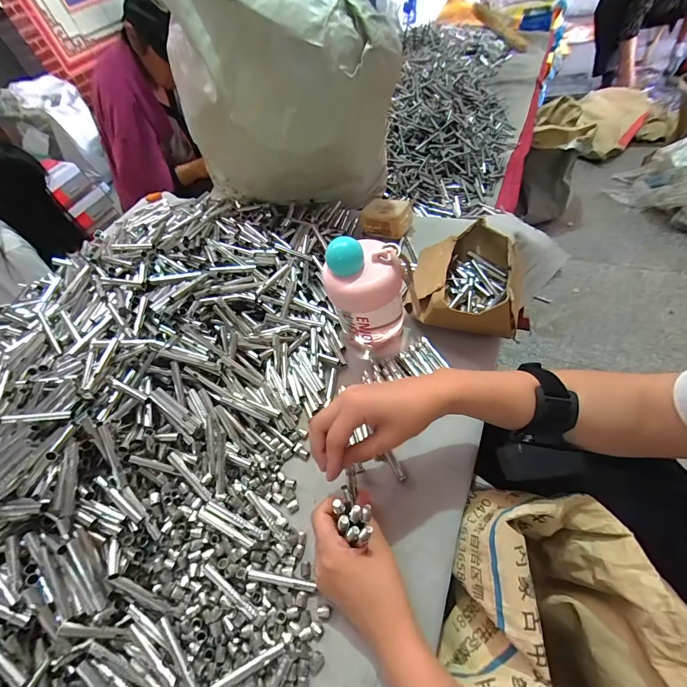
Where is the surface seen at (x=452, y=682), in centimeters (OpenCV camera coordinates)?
(8.1, 25.1, 25.2)

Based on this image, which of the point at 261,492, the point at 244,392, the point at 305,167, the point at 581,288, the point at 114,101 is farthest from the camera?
the point at 581,288

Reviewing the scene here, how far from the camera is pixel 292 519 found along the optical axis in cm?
36.5

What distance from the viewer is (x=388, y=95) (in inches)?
20.24

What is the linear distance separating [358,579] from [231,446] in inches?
7.83

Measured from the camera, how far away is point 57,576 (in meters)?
0.307

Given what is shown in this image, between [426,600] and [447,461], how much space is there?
0.130 metres

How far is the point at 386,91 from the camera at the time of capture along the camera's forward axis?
0.498 m

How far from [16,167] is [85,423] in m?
1.257

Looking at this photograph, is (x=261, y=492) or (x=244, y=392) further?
(x=244, y=392)

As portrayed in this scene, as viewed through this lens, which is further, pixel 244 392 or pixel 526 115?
pixel 526 115

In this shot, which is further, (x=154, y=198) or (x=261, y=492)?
(x=154, y=198)

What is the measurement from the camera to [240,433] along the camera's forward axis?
1.346 feet

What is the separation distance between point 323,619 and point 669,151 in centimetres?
211.1

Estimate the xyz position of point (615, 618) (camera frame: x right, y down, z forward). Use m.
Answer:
(0.261, 0.265, 0.327)

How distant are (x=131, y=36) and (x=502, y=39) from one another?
1791mm

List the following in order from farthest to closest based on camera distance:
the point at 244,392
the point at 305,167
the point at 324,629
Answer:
the point at 305,167 → the point at 244,392 → the point at 324,629

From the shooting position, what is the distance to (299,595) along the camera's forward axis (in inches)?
12.70

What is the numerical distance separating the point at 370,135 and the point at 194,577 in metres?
0.647

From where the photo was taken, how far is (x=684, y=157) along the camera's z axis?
1.417 metres

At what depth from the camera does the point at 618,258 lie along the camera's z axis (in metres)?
1.378

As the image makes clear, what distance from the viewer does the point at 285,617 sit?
1.028 ft

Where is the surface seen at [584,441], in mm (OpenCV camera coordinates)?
(225, 91, 316)
